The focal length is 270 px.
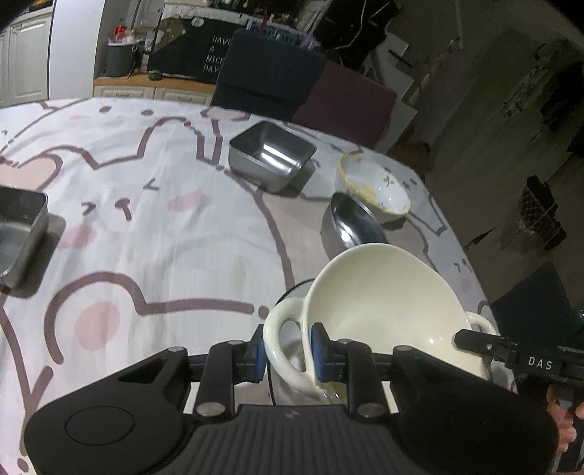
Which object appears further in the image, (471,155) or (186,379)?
(471,155)

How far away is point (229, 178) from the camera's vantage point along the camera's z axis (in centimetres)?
36.2

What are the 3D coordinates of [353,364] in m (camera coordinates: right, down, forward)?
(0.021, 0.033, 0.087)

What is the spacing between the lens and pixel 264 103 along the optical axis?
1011 millimetres

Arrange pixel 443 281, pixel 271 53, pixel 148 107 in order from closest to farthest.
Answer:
pixel 443 281 → pixel 148 107 → pixel 271 53

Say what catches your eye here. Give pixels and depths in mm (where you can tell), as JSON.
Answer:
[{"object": "cream bowl", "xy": [383, 303], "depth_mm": 220}, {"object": "steel tin", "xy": [18, 234]}, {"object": "desk", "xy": [146, 227], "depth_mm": 269}, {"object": "round steel bowl", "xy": [350, 227], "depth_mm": 384}, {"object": "flowered bowl", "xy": [376, 190], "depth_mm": 493}]

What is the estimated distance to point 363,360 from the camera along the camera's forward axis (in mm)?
89

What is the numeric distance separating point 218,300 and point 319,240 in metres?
0.166

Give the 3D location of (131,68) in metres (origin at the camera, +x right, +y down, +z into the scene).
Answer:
(-1.163, -1.451, 1.330)

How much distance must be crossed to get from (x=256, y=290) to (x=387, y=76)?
2.210 metres

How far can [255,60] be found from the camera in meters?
0.831

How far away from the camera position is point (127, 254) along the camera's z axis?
243 millimetres

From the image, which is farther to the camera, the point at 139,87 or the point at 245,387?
the point at 139,87

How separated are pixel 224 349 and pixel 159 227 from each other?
229 mm

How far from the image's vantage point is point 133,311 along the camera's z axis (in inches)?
8.49

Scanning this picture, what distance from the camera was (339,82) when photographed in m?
1.511

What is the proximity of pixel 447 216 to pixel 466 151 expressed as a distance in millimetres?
754

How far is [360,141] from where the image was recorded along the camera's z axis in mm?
2068
